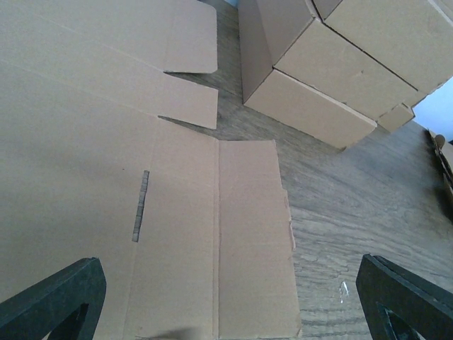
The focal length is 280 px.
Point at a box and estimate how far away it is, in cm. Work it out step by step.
Location: (307, 51)
Edge pixels: (305, 83), (343, 38)
Size in pixels = √((343 - 305)² + (83 - 38)²) = 59 px
Physical size ≈ 5.9 cm
Depth = focal length · physical size / size in pixels = 280 · 5.9 / 59 = 28.0 cm
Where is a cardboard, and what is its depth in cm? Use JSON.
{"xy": [406, 35], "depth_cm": 26.6}
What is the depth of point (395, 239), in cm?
37.5
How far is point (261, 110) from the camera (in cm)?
35.0
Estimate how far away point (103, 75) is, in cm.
24.7
